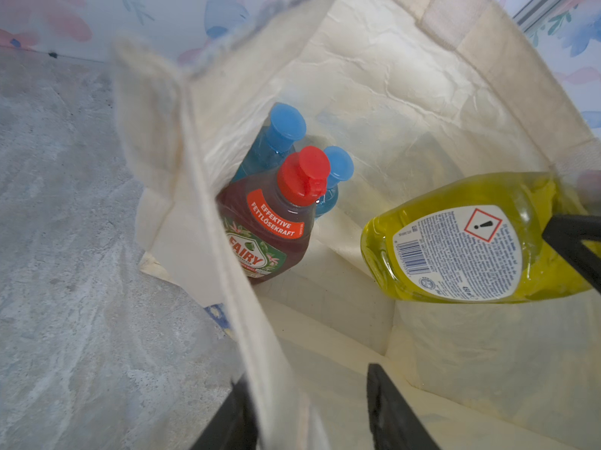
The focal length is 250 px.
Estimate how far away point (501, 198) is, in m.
0.155
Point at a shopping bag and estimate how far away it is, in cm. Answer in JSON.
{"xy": [420, 83], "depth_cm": 19.5}
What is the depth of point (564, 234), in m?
0.133
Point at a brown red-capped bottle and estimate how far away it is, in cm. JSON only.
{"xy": [266, 204], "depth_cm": 16.9}
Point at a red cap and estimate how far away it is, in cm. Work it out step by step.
Position in the image: (304, 170)
Edge pixels: (284, 196), (325, 155)
Size in pixels = √((325 − 284)² + (196 − 155)²) = 58 px
Actual size ≈ 3.4 cm
Depth = focal length × actual size ÷ size in pixels = 250 × 3.4 ÷ 58 = 14.7 cm
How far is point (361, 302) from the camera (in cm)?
38.1
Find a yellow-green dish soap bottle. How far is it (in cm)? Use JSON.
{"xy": [458, 247], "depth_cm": 17.7}
